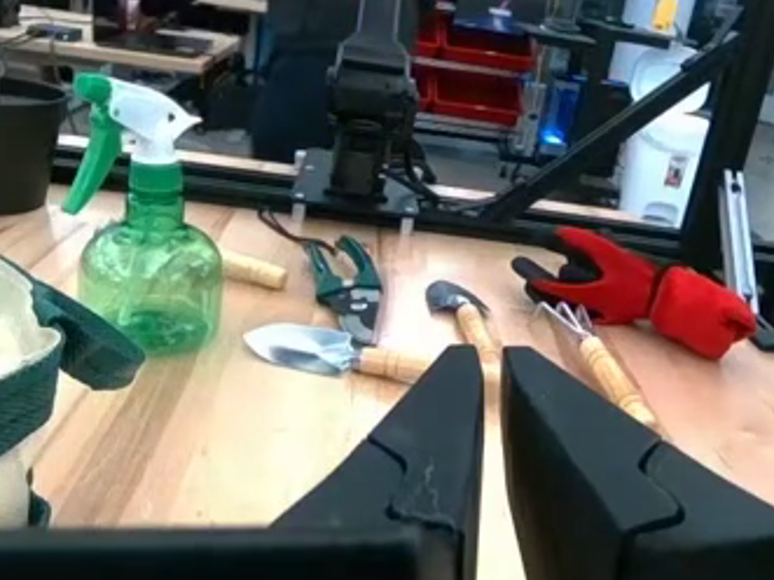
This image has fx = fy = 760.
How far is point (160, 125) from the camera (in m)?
0.457
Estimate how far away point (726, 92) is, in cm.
74.5
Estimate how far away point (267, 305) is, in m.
0.556
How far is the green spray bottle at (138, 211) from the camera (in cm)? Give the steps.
Real size ~ 16.5 cm
Opposite edges: (117, 81), (162, 351)
Apparent size = sqrt((162 - 117)**2 + (351 - 81)**2) = 274 px
Distance = focal length * real size / apparent size = 760 * 16.5 / 274 = 45.8 cm
